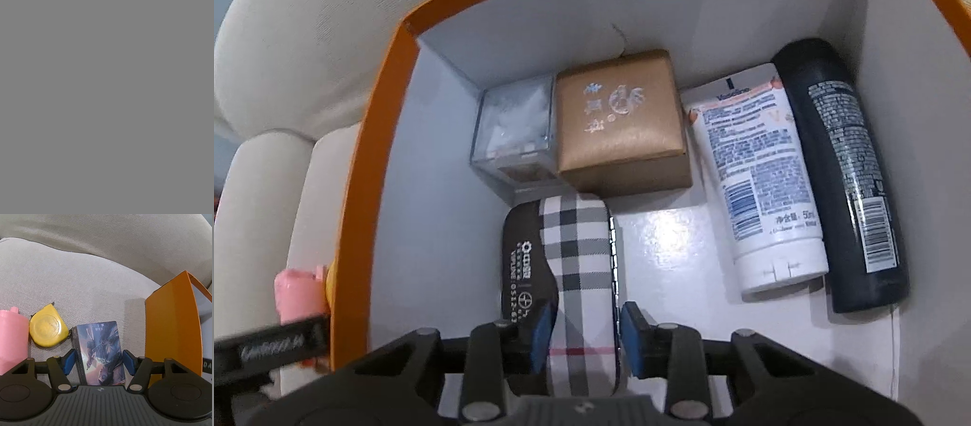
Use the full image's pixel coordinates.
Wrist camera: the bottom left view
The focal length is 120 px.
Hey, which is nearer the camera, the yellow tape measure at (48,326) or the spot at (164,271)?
It's the yellow tape measure at (48,326).
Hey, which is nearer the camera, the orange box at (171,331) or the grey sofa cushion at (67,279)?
It's the orange box.
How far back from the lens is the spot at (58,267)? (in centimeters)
Estimated at 20.1 centimeters.
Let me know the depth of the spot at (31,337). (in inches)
Approximately 5.6 inches.
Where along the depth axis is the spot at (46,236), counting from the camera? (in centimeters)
Roughly 21.4 centimeters from the viewpoint.
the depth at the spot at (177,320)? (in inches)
About 5.7 inches from the camera.
